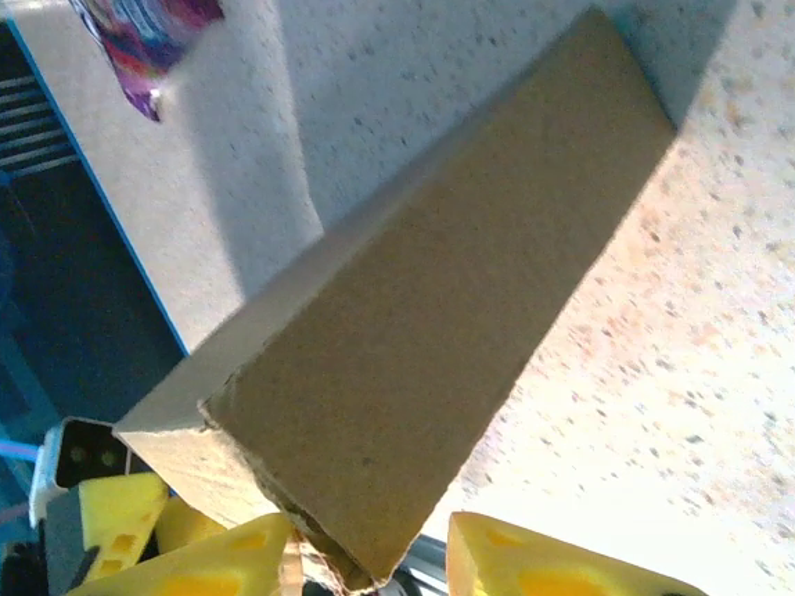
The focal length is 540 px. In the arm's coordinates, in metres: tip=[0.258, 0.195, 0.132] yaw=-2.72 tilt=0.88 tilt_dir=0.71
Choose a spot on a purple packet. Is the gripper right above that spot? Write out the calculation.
Purple packet: pixel (143, 35)
Spot straight below the gripper: (405, 516)
Offset right in the picture ≈ -0.312 m
Offset up in the picture ≈ 0.027 m
Picture right, in the arm's axes = (cos(yaw), sin(yaw)) = (cos(-2.72), sin(-2.72)) = (-0.912, -0.409)
Picture up, in the arm's axes = (-sin(yaw), cos(yaw)) = (0.409, -0.912)
Move = offset right × picture right + offset up × picture up = -0.312 × (-0.912, -0.409) + 0.027 × (0.409, -0.912) = (0.296, 0.103) m
Goal = tip + move = (0.258, 0.195) + (0.296, 0.103) = (0.554, 0.298) m
Length of the move = √(0.296² + 0.103²) = 0.313 m
Lined up (within 0.02 m)? 0.313 ≥ 0.02, so no
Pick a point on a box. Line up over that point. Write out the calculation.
Box: pixel (334, 405)
Spot straight below the gripper: (405, 516)
Offset right in the picture ≈ -0.015 m
Offset up in the picture ≈ 0.019 m
Picture right, in the arm's axes = (cos(yaw), sin(yaw)) = (cos(-2.72), sin(-2.72)) = (-0.912, -0.409)
Picture up, in the arm's axes = (-sin(yaw), cos(yaw)) = (0.409, -0.912)
Move = offset right × picture right + offset up × picture up = -0.015 × (-0.912, -0.409) + 0.019 × (0.409, -0.912) = (0.021, -0.011) m
Goal = tip + move = (0.258, 0.195) + (0.021, -0.011) = (0.279, 0.184) m
Length of the move = √(0.021² + (-0.011)²) = 0.024 m
Lined up before moving (within 0.02 m)? 0.024 ≥ 0.02, so no
